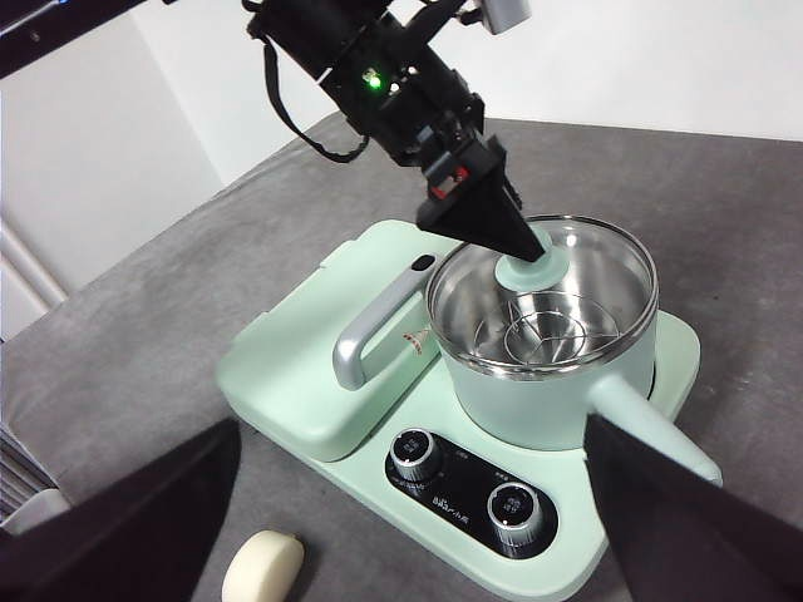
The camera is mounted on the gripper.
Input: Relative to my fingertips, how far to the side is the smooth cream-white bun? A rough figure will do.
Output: 11 centimeters left or so.
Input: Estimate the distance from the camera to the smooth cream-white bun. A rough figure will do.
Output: Roughly 40 centimeters.
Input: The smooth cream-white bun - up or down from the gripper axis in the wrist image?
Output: It has to go down to point at the smooth cream-white bun.
